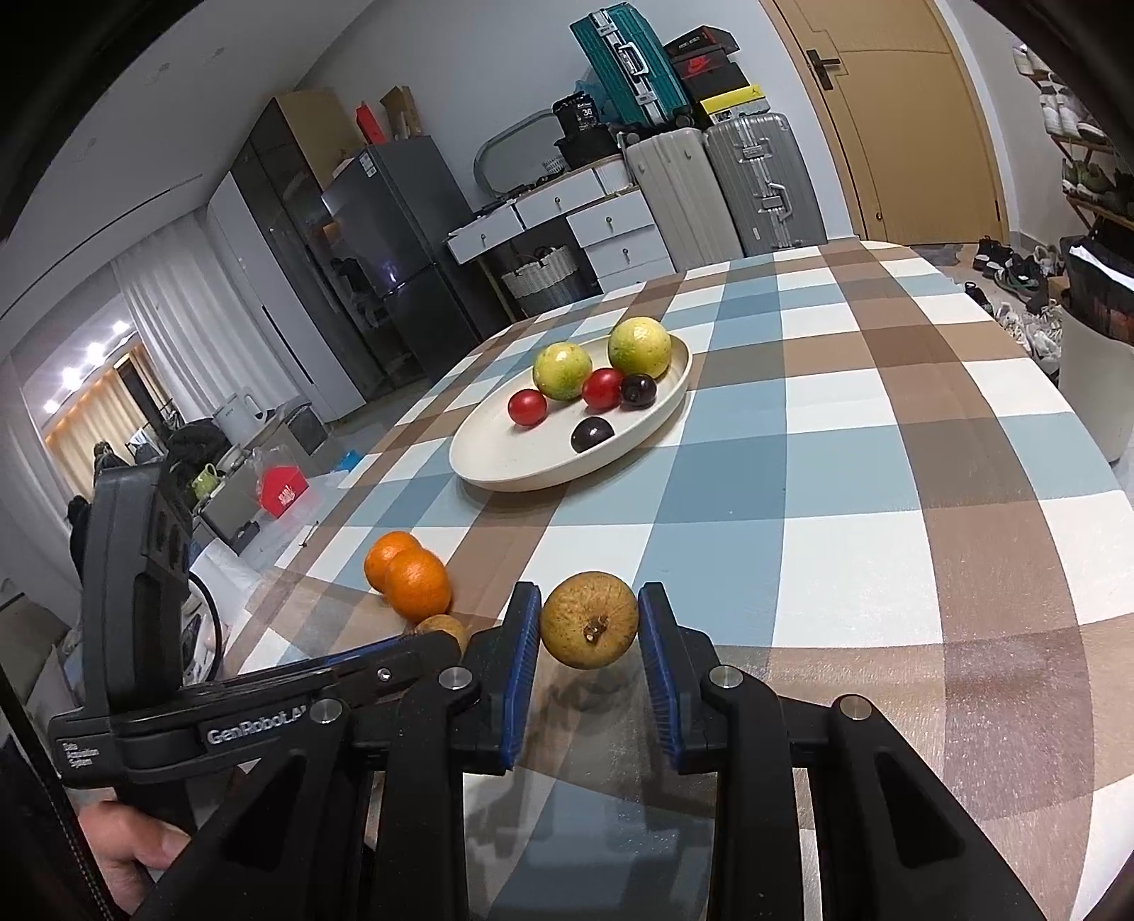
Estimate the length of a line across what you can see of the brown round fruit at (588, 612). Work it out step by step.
Actual span ≈ 2.7 cm
Opposite edges: (588, 572), (588, 669)
Span in the image = 669 − 572 = 97 px
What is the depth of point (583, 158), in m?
1.416
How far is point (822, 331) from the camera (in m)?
0.295
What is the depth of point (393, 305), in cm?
213.4
